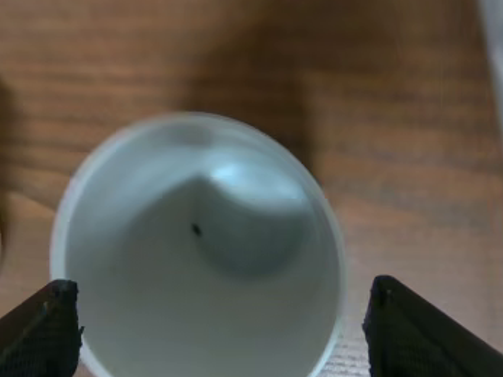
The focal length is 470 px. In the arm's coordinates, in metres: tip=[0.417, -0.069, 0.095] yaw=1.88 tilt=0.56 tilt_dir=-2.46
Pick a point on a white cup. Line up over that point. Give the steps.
White cup: pixel (197, 248)
Going straight down, the gripper lands at: (263, 234)
Gap right in the picture ≈ -0.027 m
Gap up in the picture ≈ -0.006 m
Picture right, in the arm's axes = (cos(yaw), sin(yaw)) = (cos(1.88), sin(1.88)) = (-0.304, 0.953)
Picture up, in the arm's axes = (-sin(yaw), cos(yaw)) = (-0.953, -0.304)
Move = gap right × picture right + gap up × picture up = -0.027 × (-0.304, 0.953) + (-0.006) × (-0.953, -0.304) = (0.014, -0.024) m
Goal = tip + move = (0.417, -0.069) + (0.014, -0.024) = (0.431, -0.093) m
Length of the move = √(0.014² + (-0.024)²) = 0.028 m
Already lined up (within 0.02 m)? 0.028 ≥ 0.02, so no
